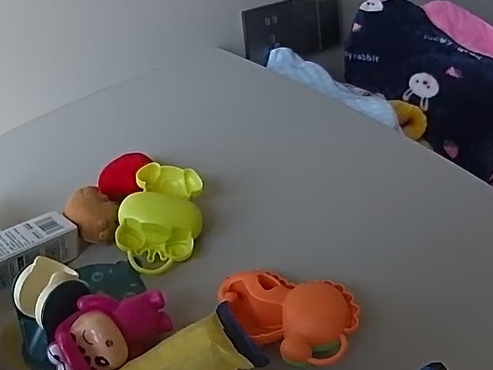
I need the length of the orange toy at (314, 316). I'd say 6.7 cm.
